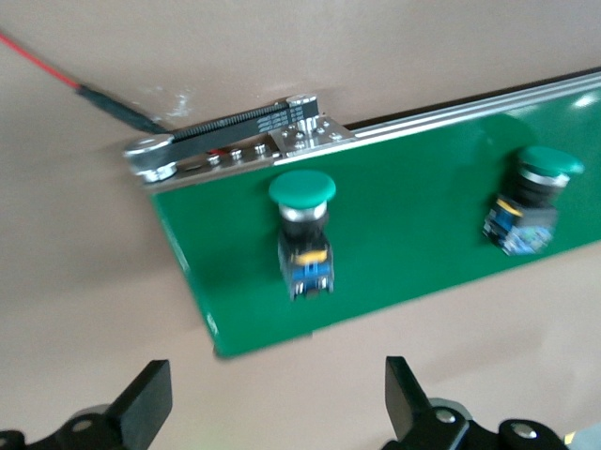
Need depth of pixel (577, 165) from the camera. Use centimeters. It's roughly 24.5 cm from the lens.
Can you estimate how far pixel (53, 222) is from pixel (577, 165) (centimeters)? approx 37.9 cm
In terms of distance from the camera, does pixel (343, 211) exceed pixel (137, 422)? yep
